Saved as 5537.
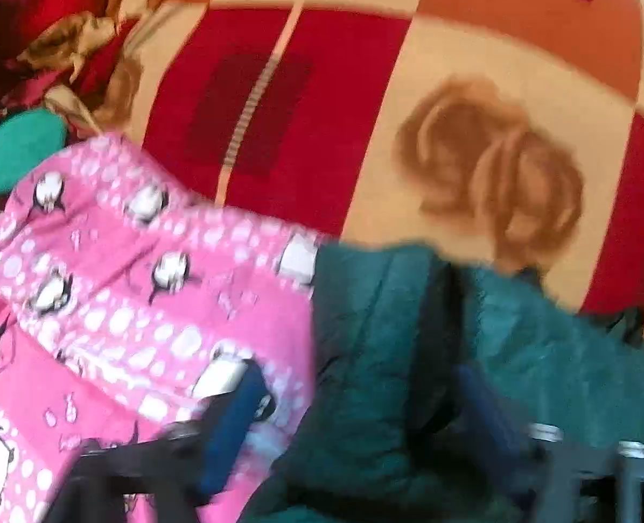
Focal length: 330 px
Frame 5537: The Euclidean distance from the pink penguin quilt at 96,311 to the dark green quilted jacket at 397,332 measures 0.219 m.
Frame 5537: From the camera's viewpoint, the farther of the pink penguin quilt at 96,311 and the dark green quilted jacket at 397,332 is the pink penguin quilt.
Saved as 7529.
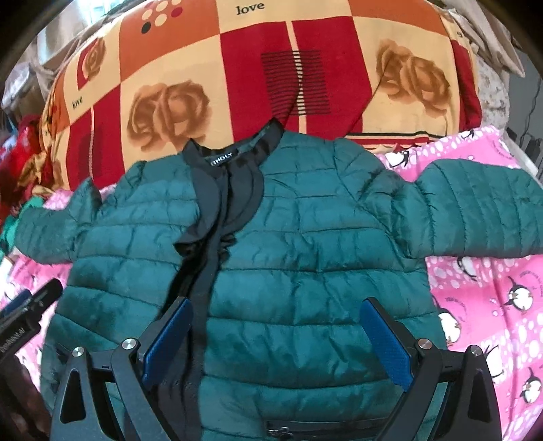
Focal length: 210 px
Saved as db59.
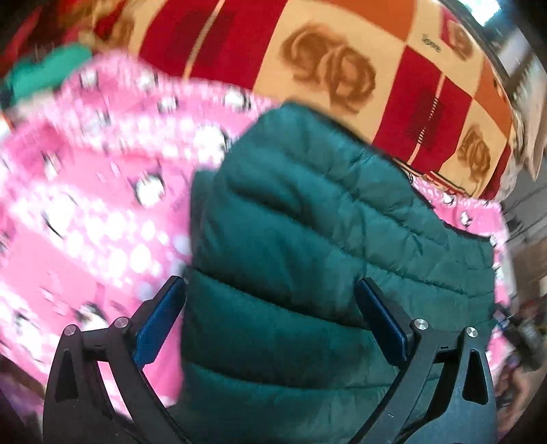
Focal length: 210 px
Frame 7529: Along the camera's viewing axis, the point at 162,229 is 0.215 m out.
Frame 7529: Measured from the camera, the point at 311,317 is 0.144 m away.
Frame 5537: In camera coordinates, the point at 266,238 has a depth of 0.290 m.
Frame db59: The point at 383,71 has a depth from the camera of 0.295 m.
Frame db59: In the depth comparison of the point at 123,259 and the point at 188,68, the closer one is the point at 123,259.
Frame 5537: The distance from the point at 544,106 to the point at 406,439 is 0.312 m.
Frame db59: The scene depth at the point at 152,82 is 0.269 m.
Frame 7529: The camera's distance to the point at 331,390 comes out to 0.108 m.
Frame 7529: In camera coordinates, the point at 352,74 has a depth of 0.266 m.
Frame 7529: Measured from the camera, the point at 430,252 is 0.155 m away.
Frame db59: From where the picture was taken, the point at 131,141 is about 0.205 m away.
